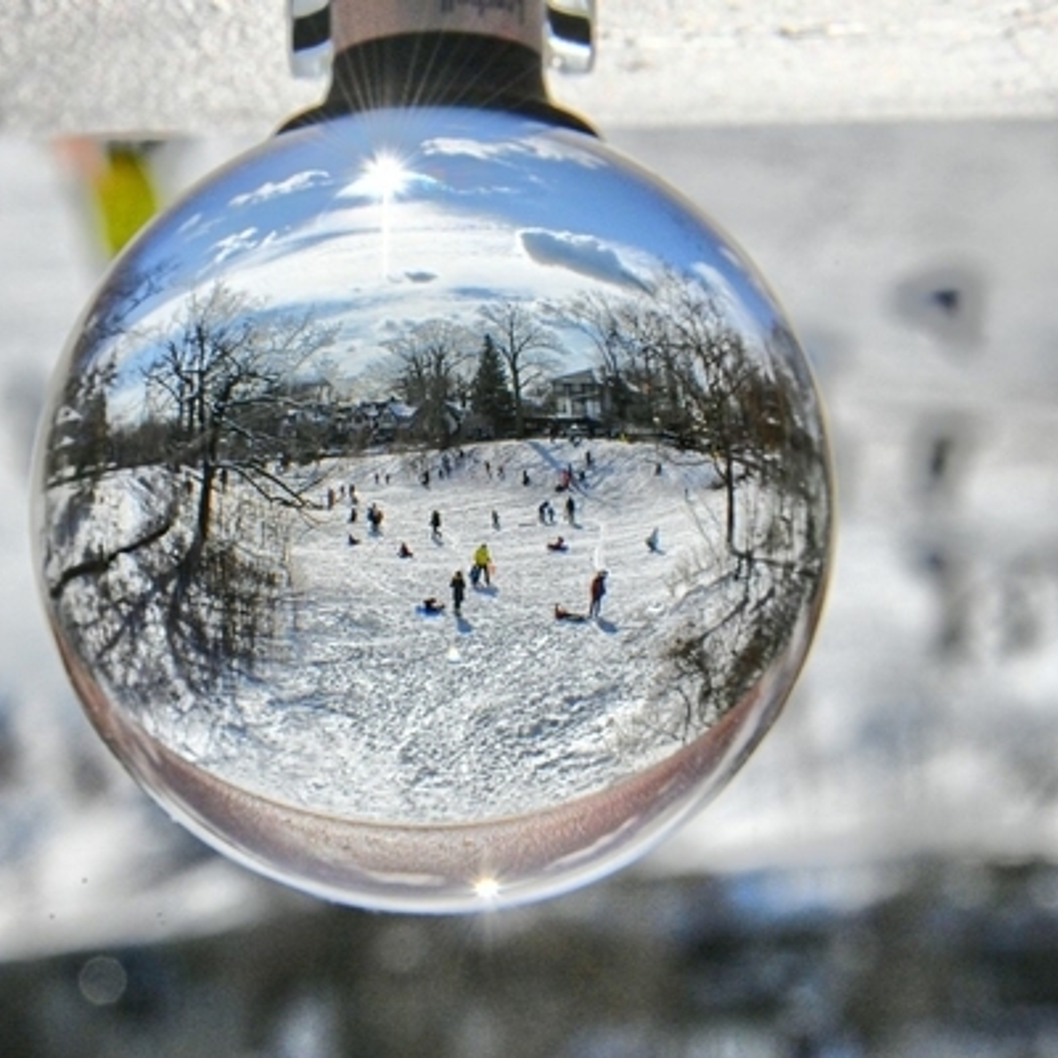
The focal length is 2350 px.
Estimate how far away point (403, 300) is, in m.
0.228
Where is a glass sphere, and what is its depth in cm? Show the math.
Position in the image: (432, 506)
Edge pixels: (408, 903), (456, 109)
Apparent span = sqrt((456 - 408)**2 + (903 - 109)**2) = 795 px
Physical span ~ 8.0 cm
Depth = focal length * physical span / apparent span = 2350 * 8.0 / 795 = 23.6 cm
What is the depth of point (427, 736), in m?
0.237
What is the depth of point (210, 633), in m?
0.237
